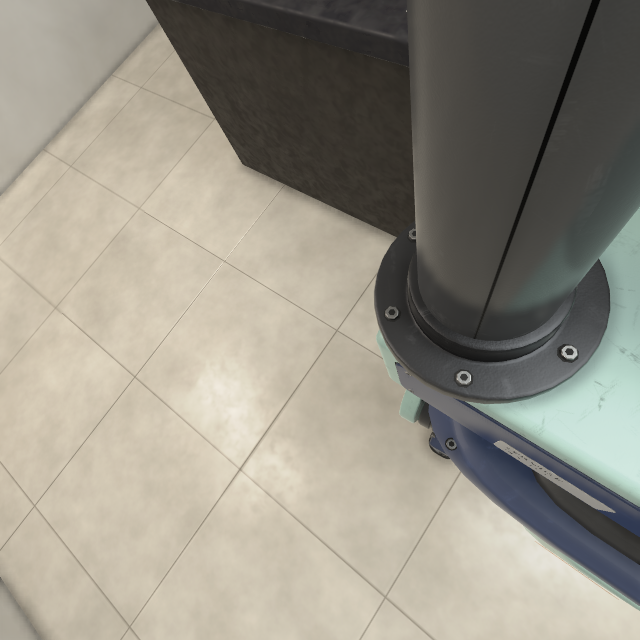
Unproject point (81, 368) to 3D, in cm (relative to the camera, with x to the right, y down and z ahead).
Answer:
(-84.5, 17.2, 144.9)

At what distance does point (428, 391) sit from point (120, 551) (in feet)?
4.405

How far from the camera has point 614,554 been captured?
9.21 inches

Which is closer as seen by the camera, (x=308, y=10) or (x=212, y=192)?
(x=308, y=10)

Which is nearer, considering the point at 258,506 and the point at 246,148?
the point at 258,506

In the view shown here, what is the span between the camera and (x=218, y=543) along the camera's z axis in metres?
1.134

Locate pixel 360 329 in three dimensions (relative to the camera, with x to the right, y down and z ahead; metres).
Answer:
(0.124, 0.029, 1.253)

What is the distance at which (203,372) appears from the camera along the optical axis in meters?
1.329

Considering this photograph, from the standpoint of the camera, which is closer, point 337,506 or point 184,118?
point 337,506

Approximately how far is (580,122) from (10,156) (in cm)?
240.7

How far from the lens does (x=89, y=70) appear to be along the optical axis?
1.934 m

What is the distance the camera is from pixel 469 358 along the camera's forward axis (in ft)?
0.512

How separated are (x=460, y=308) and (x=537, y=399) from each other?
2.22 inches

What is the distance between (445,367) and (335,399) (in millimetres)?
1060

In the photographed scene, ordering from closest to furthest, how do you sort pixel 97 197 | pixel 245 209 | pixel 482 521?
pixel 482 521
pixel 245 209
pixel 97 197

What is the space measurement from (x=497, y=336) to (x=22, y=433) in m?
1.719

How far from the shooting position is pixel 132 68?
6.552ft

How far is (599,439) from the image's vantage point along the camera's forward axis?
144mm

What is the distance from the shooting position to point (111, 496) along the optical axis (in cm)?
125.6

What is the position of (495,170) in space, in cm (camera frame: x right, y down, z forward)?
(3.0, -2.5, 6.9)

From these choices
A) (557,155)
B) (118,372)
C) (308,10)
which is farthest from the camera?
(118,372)

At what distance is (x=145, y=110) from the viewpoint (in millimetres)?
1862

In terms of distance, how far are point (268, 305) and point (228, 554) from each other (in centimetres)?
73.4
